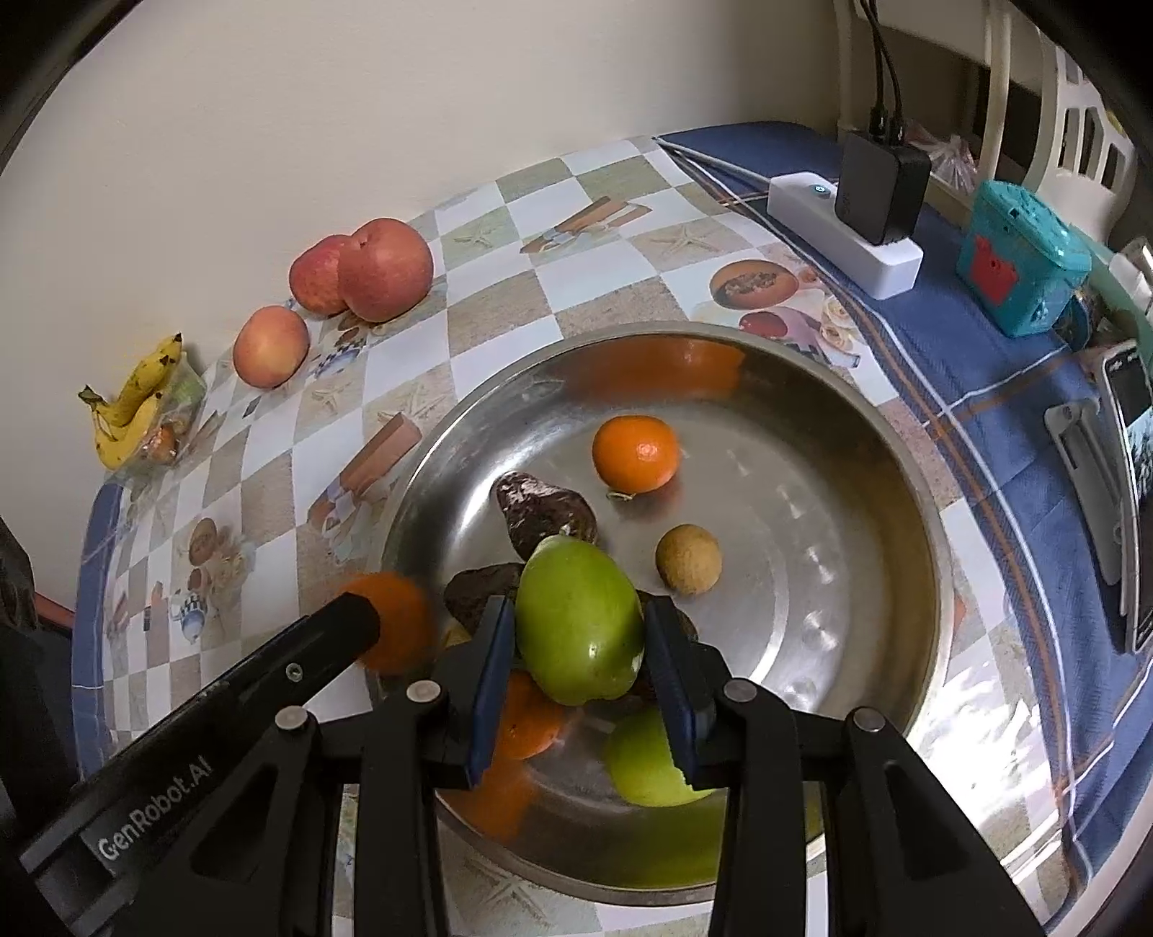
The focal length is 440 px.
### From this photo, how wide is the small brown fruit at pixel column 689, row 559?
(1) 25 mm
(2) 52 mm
1

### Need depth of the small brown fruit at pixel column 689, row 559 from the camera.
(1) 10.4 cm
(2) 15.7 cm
2

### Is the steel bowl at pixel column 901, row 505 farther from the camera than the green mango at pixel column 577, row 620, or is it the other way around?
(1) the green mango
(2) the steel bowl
2

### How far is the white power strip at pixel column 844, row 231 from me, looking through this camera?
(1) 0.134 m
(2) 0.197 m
2

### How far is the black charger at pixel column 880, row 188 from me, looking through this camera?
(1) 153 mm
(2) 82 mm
1

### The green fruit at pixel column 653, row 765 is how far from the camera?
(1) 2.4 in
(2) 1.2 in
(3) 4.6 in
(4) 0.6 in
3

